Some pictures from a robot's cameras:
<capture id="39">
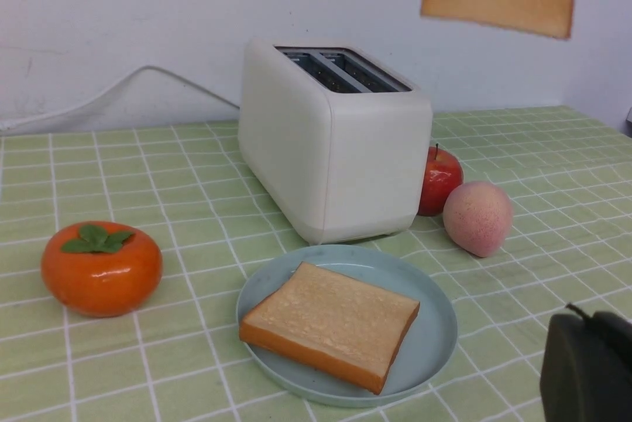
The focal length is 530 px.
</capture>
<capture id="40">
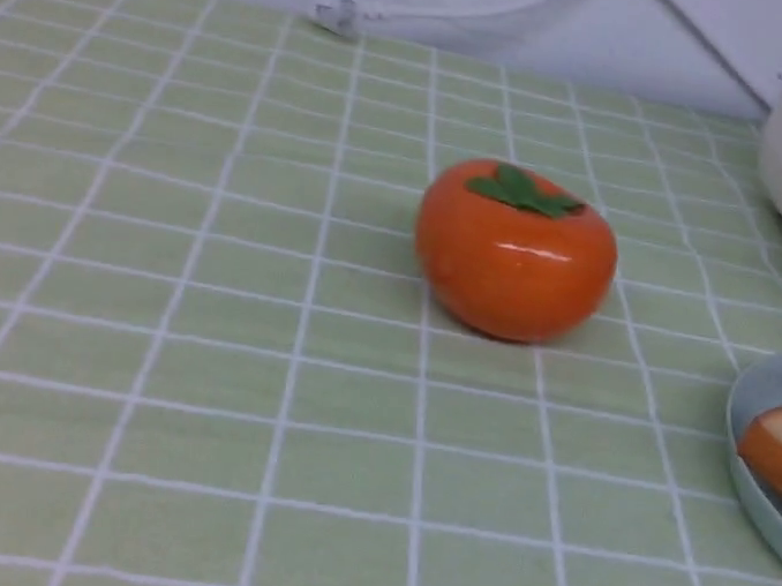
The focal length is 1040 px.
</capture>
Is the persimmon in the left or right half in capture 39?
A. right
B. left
B
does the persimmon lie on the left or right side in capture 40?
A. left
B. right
B
